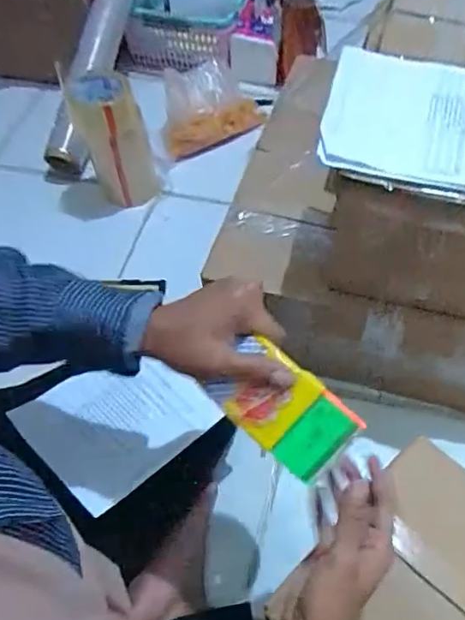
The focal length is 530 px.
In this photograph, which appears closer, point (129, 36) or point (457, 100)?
point (457, 100)

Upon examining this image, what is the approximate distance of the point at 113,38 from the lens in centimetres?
127.1

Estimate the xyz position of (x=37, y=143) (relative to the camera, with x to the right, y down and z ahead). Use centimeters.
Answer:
(-35.6, -29.7, 109.8)

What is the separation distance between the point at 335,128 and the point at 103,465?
1.281 ft

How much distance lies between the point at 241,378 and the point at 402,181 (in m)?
0.245

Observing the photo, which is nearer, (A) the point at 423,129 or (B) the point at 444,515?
(B) the point at 444,515

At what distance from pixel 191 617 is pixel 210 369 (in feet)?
1.062

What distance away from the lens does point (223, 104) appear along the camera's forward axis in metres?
1.050

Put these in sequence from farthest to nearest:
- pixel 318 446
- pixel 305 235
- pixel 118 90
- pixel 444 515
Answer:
pixel 118 90
pixel 305 235
pixel 444 515
pixel 318 446

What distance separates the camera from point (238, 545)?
0.626 m

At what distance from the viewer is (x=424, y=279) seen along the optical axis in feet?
1.821

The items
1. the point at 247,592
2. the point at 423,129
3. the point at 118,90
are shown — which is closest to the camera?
the point at 423,129

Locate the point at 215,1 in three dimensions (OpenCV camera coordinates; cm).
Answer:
(-2.8, -69.0, 136.3)

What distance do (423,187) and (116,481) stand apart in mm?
398

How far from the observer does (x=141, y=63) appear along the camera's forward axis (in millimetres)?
1256

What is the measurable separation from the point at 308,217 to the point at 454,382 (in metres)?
0.279

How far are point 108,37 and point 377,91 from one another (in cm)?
89.9

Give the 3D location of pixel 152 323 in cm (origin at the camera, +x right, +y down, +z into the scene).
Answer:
(-5.6, 1.2, 39.3)

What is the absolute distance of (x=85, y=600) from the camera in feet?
1.112

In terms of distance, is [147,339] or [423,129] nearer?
[147,339]

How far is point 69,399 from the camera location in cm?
57.9

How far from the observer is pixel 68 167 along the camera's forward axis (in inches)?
41.28

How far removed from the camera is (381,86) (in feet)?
1.792
